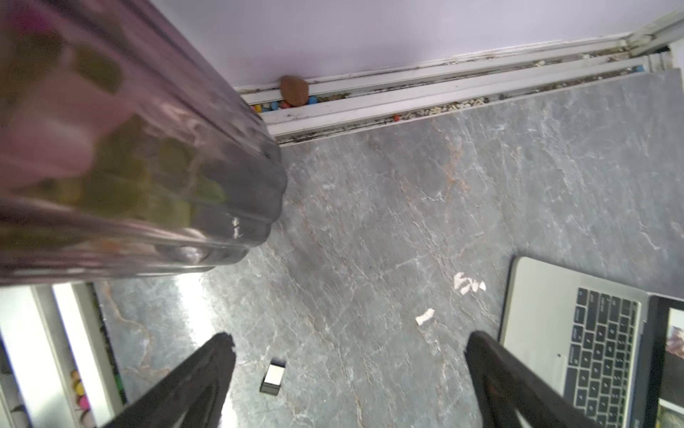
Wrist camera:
Sideways, where's the wireless mouse receiver at (273, 378) compared to the fingertips, in mm? Use signs: + is left.

55

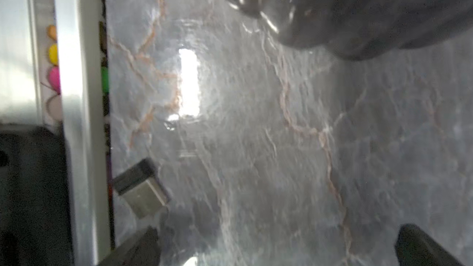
Sideways, where's the rail at (82, 76) compared to the fingertips, in mm? Positive means left.

75

